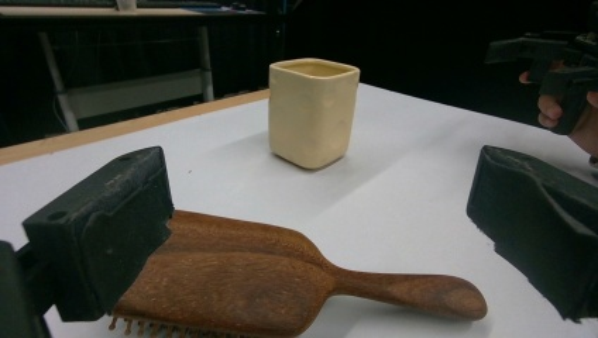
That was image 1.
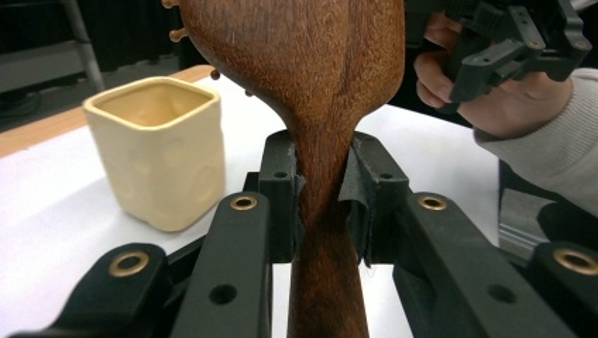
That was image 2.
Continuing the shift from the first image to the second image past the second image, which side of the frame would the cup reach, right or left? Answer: Left
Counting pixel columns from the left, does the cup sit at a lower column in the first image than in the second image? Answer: No
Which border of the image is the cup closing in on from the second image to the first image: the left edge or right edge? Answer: Right edge
